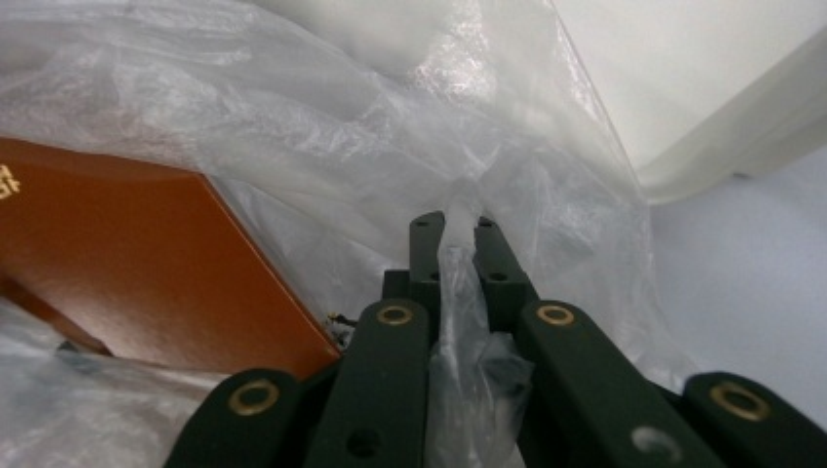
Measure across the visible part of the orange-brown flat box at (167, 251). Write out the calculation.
Real size: about 4.8 cm
Edge pixels: (148, 364), (182, 172)
Size in pixels = sqrt((182 - 148)^2 + (364 - 172)^2) = 195 px
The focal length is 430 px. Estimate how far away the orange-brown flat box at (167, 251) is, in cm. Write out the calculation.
Depth = focal length * real size / size in pixels = 430 * 4.8 / 195 = 10.6 cm
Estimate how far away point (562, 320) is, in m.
0.07
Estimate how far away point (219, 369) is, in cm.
9.6
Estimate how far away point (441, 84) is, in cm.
13.7
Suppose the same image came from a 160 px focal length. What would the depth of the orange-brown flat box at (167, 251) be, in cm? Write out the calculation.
Depth = focal length * real size / size in pixels = 160 * 4.8 / 195 = 3.9 cm
